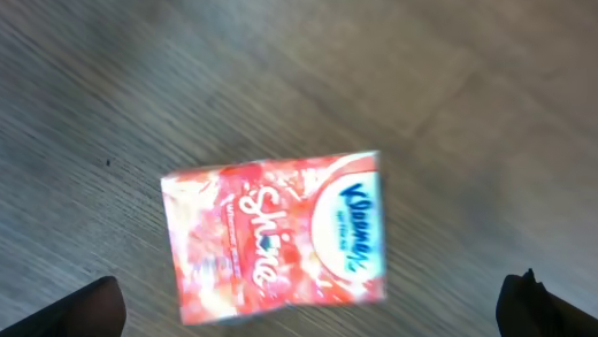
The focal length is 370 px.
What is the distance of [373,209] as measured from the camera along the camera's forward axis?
0.125 m

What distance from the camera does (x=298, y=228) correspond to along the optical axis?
124mm

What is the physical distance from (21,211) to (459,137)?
18.0 centimetres

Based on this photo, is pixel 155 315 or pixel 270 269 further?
pixel 155 315

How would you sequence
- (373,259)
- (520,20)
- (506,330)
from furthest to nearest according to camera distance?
(520,20)
(373,259)
(506,330)

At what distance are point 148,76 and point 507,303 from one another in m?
0.142

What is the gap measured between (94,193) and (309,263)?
9.2 cm

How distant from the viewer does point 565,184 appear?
156mm

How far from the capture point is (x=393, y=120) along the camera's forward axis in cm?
15.1

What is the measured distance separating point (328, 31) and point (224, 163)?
6.7 centimetres

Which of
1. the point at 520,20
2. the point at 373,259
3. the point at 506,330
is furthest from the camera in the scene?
the point at 520,20

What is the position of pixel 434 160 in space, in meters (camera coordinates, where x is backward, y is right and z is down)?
(-0.153, 0.056, -0.003)

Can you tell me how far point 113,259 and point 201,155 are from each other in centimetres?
5.6

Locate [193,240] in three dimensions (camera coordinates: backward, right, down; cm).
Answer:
(-12.5, -3.5, 2.4)

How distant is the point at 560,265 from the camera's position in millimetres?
160

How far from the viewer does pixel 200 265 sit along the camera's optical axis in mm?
125

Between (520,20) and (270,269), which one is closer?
(270,269)

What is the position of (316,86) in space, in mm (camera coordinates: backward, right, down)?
(-149, 7, -33)

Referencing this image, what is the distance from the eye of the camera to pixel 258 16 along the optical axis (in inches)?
5.74

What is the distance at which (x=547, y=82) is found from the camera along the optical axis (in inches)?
5.93

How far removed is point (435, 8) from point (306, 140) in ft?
0.243

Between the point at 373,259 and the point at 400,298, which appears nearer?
the point at 373,259

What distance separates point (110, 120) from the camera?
0.149m
